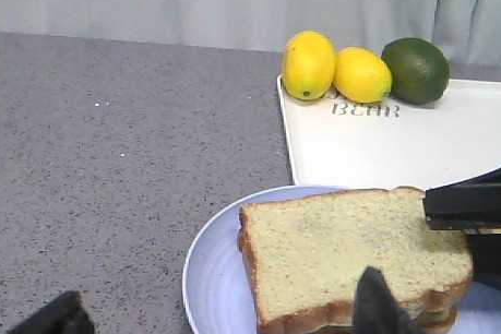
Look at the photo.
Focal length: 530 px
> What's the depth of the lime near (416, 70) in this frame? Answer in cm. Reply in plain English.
The z-distance from the camera to the lime near (416, 70) is 60.4 cm.
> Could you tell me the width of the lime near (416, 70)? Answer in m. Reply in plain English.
Measured across, the lime near (416, 70) comes to 0.062 m.
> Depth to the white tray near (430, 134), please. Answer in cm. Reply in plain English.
The depth of the white tray near (430, 134) is 58.7 cm.
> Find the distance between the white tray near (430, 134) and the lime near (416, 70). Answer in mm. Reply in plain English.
distance from the white tray near (430, 134) to the lime near (416, 70) is roughly 77 mm
